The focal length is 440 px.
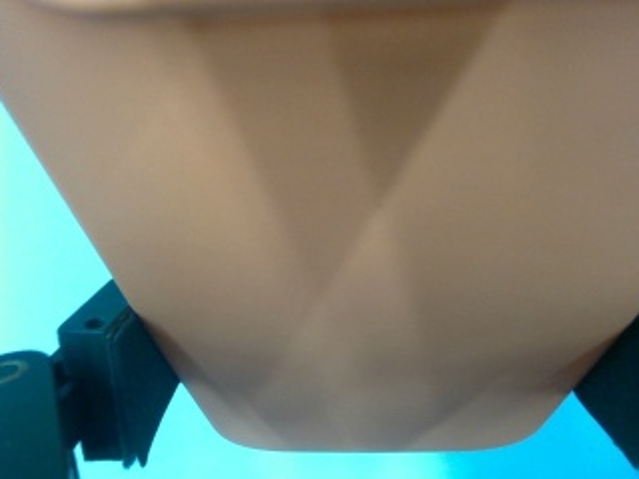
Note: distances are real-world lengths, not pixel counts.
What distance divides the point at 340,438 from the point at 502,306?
52mm

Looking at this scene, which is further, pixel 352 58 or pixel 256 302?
pixel 256 302

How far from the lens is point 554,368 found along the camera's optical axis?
2.93 inches

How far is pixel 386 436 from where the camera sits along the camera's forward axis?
94 mm

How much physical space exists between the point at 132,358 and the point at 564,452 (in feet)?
0.495

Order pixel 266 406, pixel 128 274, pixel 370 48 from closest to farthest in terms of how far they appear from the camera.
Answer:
pixel 370 48, pixel 128 274, pixel 266 406

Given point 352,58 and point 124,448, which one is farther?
point 124,448

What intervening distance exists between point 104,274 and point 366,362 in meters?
0.139

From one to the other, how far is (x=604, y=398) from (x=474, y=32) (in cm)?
6.8

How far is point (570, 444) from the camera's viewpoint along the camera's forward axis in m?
0.150

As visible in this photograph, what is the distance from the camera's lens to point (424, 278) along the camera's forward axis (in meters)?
0.058

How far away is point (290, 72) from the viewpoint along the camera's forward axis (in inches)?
1.49

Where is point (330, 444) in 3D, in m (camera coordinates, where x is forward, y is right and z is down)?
(0.097, 0.002, 0.046)

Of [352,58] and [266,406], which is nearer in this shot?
[352,58]

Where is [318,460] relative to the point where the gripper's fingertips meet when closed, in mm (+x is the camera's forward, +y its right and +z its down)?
(48, -10, 75)

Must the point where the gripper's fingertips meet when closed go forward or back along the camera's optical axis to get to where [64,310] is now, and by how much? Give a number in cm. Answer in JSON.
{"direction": "forward", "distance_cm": 6.2}

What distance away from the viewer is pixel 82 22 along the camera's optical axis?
3.5 centimetres

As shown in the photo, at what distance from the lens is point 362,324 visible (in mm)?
65

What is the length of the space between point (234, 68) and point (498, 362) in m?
0.062

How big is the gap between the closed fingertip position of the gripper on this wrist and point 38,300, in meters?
0.141

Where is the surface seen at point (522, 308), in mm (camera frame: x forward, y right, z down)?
(62, 29, 10)

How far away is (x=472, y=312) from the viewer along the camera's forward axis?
0.063 meters

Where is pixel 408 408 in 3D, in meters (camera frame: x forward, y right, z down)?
(0.085, 0.017, 0.033)

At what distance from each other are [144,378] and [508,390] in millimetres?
65

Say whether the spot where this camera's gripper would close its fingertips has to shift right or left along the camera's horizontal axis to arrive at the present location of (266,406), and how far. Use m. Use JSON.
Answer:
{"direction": "left", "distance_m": 0.019}

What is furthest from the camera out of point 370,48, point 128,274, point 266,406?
point 266,406

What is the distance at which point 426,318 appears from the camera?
64 mm
